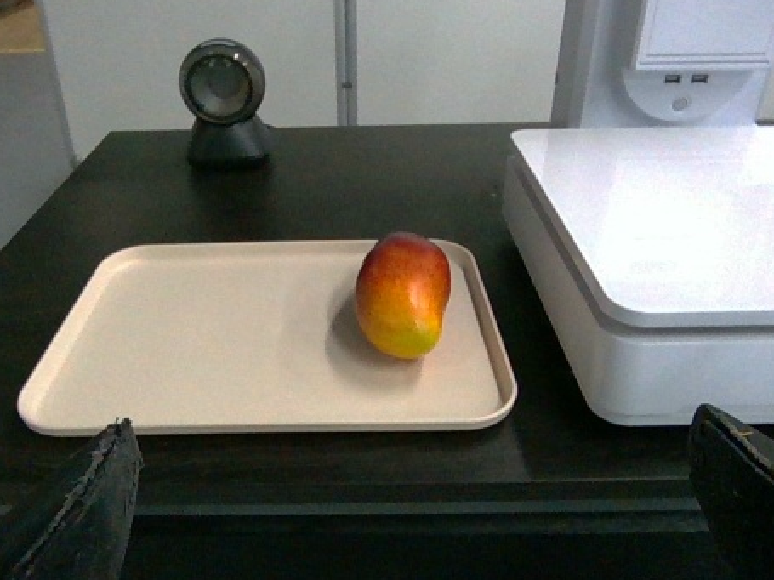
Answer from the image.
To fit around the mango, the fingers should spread 5.9 centimetres.
